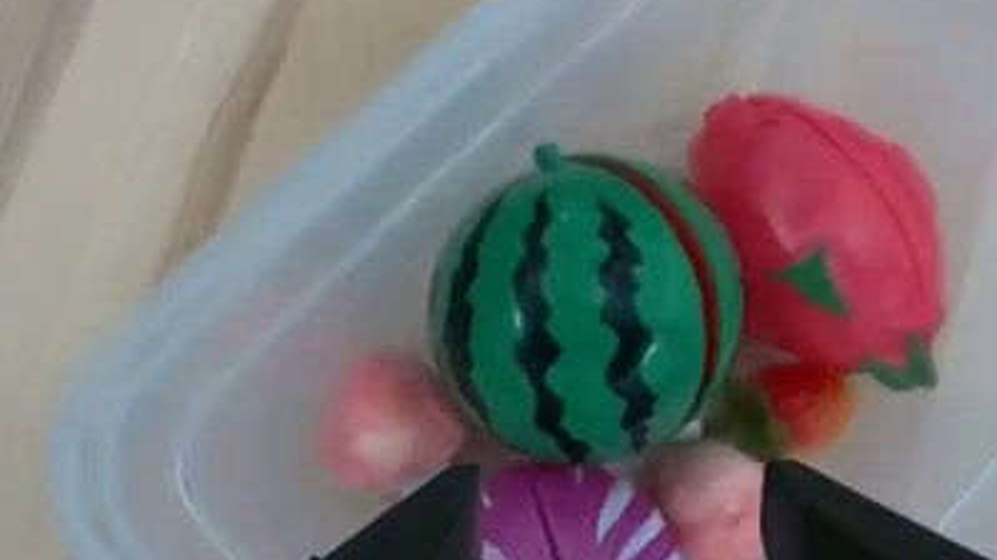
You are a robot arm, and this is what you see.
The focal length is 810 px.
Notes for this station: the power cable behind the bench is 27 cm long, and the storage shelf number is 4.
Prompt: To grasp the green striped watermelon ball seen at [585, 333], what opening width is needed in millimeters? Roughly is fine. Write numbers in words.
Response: fifty-nine millimetres

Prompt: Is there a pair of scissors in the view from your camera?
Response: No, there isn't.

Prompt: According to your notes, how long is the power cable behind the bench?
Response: 27 cm

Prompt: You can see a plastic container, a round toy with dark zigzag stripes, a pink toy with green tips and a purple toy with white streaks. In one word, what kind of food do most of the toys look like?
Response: Fruit

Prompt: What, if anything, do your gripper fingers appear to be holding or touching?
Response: A purple object with white streaks is between the fingers, but it isn't clear whether they are touching it.

